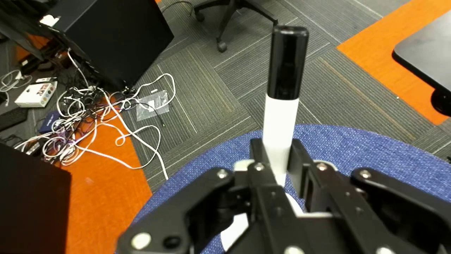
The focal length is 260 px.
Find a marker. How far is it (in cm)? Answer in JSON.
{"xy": [290, 36], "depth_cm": 12.2}
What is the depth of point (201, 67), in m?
1.409
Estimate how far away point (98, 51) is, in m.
1.206
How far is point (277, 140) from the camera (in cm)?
15.3
